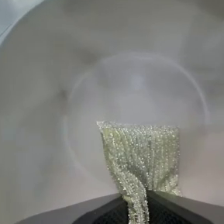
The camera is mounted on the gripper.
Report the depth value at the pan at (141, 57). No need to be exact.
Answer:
157 millimeters
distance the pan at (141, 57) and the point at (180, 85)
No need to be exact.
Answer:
65 millimeters
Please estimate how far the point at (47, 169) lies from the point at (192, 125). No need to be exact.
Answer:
198 millimeters
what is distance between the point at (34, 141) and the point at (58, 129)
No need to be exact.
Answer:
35 millimeters
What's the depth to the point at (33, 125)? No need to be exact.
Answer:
140 millimeters
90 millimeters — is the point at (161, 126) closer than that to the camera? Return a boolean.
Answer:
False
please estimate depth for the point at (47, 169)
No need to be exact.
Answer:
139 millimeters
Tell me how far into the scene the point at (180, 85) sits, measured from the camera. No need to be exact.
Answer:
140 millimeters
